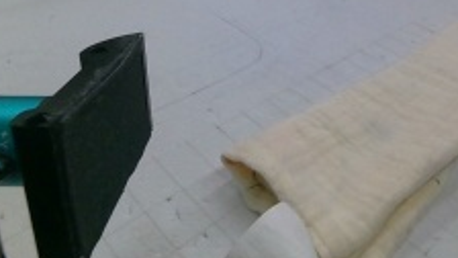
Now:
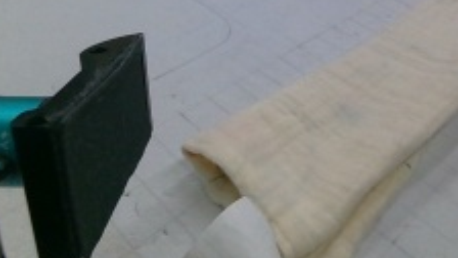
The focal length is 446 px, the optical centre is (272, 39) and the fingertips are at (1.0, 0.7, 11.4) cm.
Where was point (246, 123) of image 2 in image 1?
[281, 135]
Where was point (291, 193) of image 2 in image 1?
[326, 201]
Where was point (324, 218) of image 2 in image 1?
[358, 225]
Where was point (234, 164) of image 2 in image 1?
[272, 171]
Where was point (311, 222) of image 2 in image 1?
[346, 228]
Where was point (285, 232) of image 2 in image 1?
[321, 236]
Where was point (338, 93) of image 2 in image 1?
[368, 110]
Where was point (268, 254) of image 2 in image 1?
[307, 256]
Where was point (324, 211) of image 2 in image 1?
[357, 219]
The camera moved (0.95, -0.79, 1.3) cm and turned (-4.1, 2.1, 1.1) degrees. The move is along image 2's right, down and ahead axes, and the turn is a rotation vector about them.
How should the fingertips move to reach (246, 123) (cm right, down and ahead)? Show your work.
Match in image 1: (281, 135)
Lens distortion: small
Corrected for the turn = (281, 135) rotated by (4.1, -2.1, -1.1) degrees = (266, 102)
Parallax in y = 102 - 123 = -21 px
Pixels from centre = 102 - 39 = 63 px
Depth = (focal length * move down - pixels from centre * move ahead) / parallax = (446 * (-0.79) - 63 * 1.3) / (-21) = (-352.34 - 81.9) / (-21) = -434.24 / (-21) = 20.7 cm
Right of the camera = (x - centre x) * depth / focal length = (246 - 272) * 20.7 / 446 = -1.2 cm
Down from the camera = (y - centre y) * depth / focal length = (123 - 39) * 20.7 / 446 = 3.9 cm
From the fingertips = (right, down, depth) - fingertips = (-1.2, 3.9, 20.7) - (1.0, 0.7, 11.4) = (-2.2, 3.2, 9.3) cm
Would closing now pinch that exact spot? no
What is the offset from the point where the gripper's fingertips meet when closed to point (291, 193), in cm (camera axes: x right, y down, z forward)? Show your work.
Match in image 1: (326, 201)
Lens distortion: small
Corrected for the turn = (326, 201) rotated by (4.1, -2.1, -1.1) degrees = (311, 164)
Parallax in y = 164 - 193 = -29 px
Pixels from centre = 164 - 39 = 125 px
Depth = (focal length * move down - pixels from centre * move ahead) / parallax = (446 * (-0.79) - 125 * 1.3) / (-29) = (-352.34 - 162.5) / (-29) = -514.84 / (-29) = 17.8 cm
Right of the camera = (x - centre x) * depth / focal length = (291 - 272) * 17.8 / 446 = 0.8 cm
Down from the camera = (y - centre y) * depth / focal length = (193 - 39) * 17.8 / 446 = 6.1 cm
From the fingertips = (right, down, depth) - fingertips = (0.8, 6.1, 17.8) - (1.0, 0.7, 11.4) = (-0.2, 5.4, 6.4) cm
Would closing now pinch that exact spot? no
